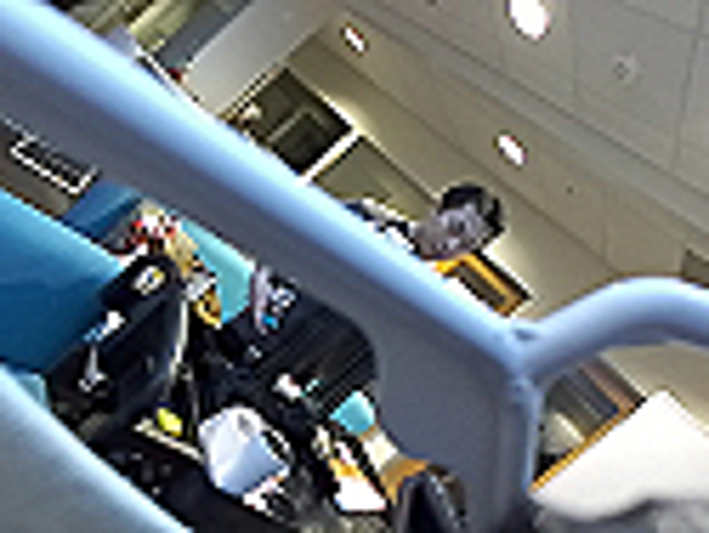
Find the distance between pixel x=411, y=82 and pixel x=326, y=104. Report lengths in feet.
2ft

So how far away from us is pixel x=354, y=48 in this picture in feet?
13ft

Checking: how far is pixel x=411, y=82 from my camera right now in feet?
13ft

Checking: how far is pixel x=314, y=138 from my camera right now in feet?
13ft

Distance from camera to pixel x=326, y=104: does it exceed 6ft?
Yep

From where this photo was taken, how far away is pixel x=399, y=178 in feet?
13ft

What is the depth value of pixel x=365, y=99 in feet?
13ft

Along the viewing direction, how far away is pixel x=377, y=133 in feet?
13ft

